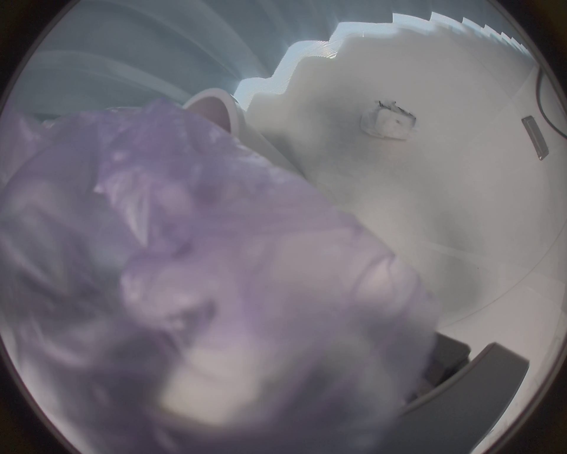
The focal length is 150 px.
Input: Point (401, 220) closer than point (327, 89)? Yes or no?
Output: Yes
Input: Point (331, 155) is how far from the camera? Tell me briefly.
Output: About 309 millimeters from the camera.
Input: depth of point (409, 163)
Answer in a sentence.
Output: Point (409, 163) sits about 234 millimeters away.
